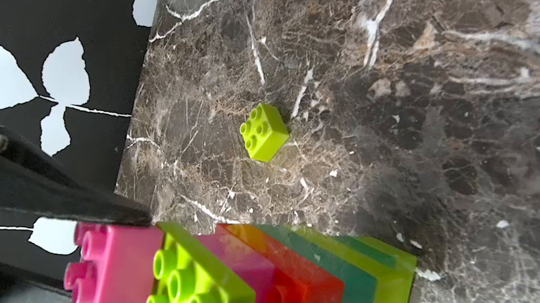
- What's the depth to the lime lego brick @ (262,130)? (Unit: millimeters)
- 262 mm
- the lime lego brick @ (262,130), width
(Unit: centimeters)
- 3.6 cm
